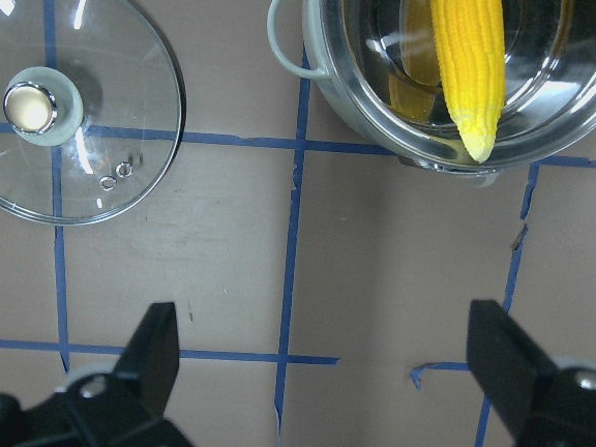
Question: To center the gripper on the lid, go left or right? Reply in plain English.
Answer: Left, I think.

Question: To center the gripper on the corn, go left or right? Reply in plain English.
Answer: Right, I think.

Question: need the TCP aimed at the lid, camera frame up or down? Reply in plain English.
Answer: Looks like up.

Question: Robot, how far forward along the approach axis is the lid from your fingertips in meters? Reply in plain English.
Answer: 0.277 metres ahead.

